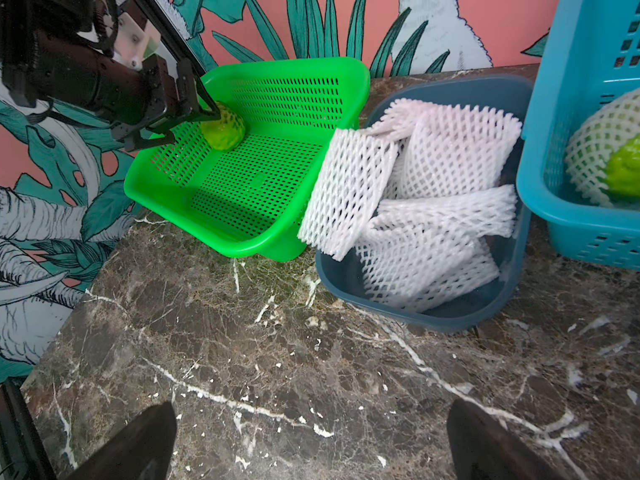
Prompt: I need the approach-axis distance from the fingertips to the blue basket at (612, 248).
A: 0.185 m
B: 0.121 m
Response: B

Prompt: For a straight-on approach to the blue basket at (612, 248), what lateral and vertical repositioning does the gripper need first?
A: 0.216 m right and 0.005 m up
B: 0.216 m left and 0.005 m up
Response: A

